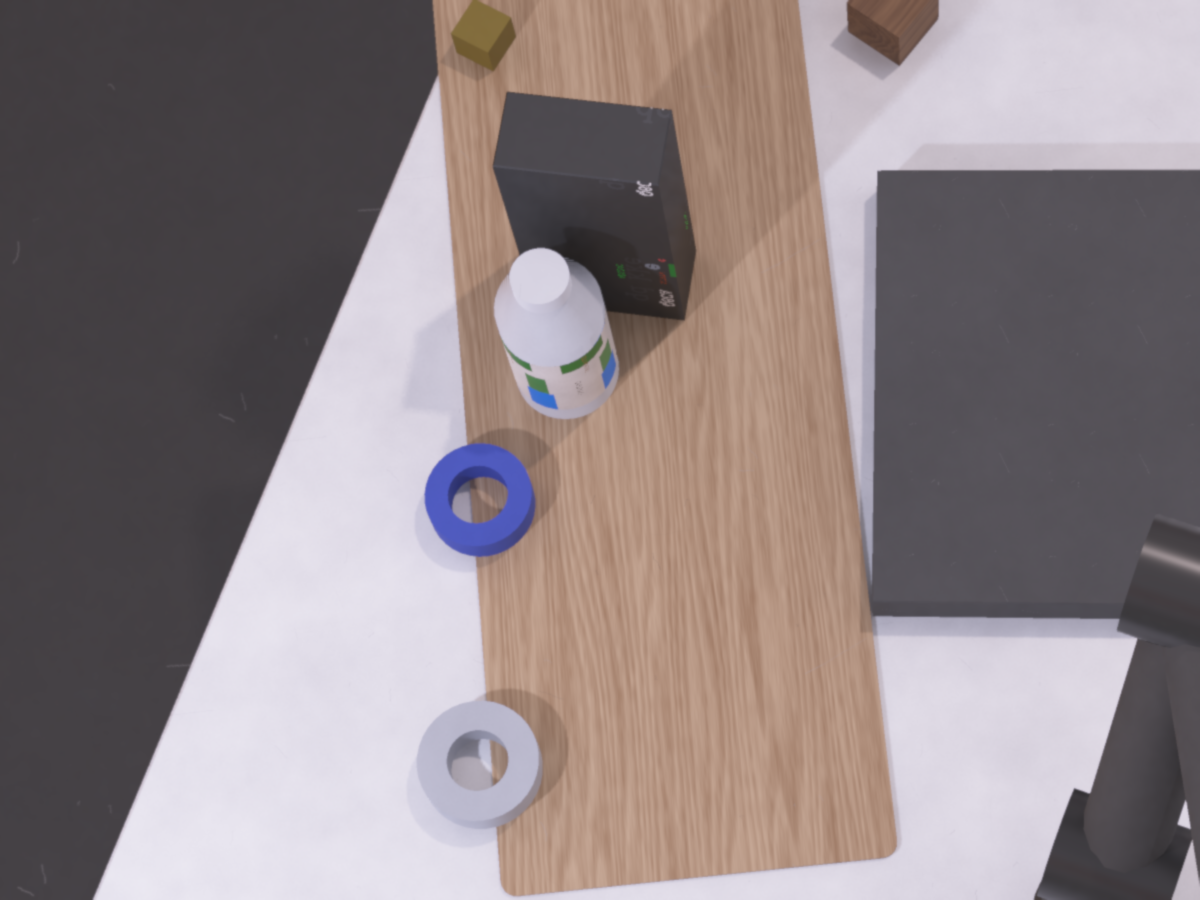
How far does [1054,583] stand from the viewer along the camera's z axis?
169.4 cm

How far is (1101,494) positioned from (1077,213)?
0.516ft

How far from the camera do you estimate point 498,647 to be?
1737 millimetres

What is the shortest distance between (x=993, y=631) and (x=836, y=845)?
0.139 m

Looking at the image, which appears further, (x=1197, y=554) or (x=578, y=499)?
(x=578, y=499)

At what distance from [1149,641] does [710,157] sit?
1.693 feet

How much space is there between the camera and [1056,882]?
1.495 meters

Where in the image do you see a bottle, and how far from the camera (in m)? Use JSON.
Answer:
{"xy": [556, 335], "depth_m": 1.677}

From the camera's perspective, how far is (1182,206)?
1.755 m

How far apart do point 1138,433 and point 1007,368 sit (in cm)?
7.6

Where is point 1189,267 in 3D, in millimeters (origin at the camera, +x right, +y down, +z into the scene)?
(310, -96, 1743)

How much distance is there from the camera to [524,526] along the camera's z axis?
1.746 m

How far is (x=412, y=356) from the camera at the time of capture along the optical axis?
5.897 feet

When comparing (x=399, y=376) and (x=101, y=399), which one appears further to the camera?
(x=101, y=399)

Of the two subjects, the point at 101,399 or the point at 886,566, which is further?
the point at 101,399

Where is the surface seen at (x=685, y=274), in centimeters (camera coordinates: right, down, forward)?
(4.5, -9.3, 176.3)

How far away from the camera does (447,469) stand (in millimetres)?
1751

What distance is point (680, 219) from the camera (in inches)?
67.47
